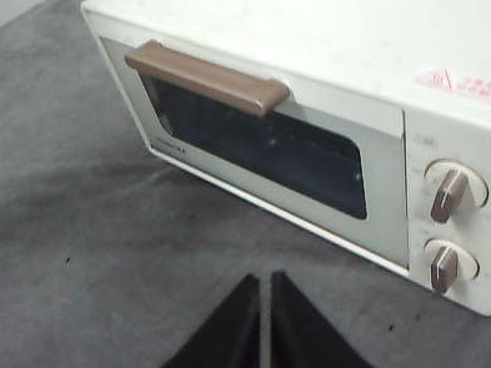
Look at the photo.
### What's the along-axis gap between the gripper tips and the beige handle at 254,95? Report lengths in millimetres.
245 mm

